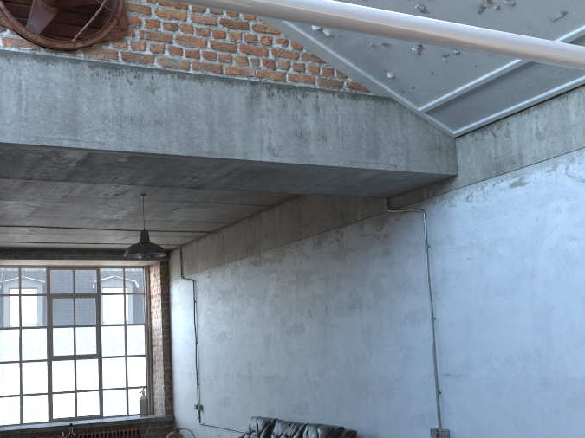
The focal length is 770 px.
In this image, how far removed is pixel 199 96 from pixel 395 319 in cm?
326

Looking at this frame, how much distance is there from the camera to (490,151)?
6752mm

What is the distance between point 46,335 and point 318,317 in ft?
22.1

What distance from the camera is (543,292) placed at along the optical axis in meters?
6.14

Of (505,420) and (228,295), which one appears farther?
(228,295)

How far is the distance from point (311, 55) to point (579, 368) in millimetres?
3362

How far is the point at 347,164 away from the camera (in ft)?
21.6

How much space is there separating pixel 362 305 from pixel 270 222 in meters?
2.52

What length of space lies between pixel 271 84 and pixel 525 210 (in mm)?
2326

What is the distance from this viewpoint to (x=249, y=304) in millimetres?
11108

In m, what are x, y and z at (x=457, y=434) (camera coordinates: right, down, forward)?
(1.51, 1.97, 6.98)

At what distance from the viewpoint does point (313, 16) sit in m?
2.76

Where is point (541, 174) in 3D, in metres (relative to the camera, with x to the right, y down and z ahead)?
(1.99, -0.35, 6.23)

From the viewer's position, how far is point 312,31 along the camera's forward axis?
21.3 feet

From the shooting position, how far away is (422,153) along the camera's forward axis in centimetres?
697

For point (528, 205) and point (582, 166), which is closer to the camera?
point (582, 166)

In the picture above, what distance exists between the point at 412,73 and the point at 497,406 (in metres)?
2.92

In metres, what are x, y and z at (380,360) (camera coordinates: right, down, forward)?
(0.93, 1.51, 8.12)

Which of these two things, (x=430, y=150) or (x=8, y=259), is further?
(x=8, y=259)

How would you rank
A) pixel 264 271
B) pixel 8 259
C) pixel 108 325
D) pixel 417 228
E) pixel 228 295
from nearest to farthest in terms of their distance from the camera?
1. pixel 417 228
2. pixel 264 271
3. pixel 228 295
4. pixel 8 259
5. pixel 108 325

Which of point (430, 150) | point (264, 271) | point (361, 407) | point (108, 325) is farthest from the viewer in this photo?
point (108, 325)

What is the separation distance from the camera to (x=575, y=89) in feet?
19.6

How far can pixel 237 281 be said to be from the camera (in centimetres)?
1152
